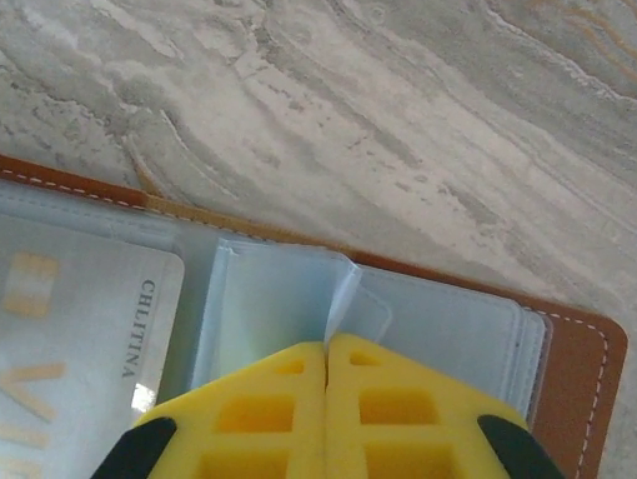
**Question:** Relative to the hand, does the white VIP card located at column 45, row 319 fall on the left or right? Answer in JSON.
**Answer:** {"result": "left"}

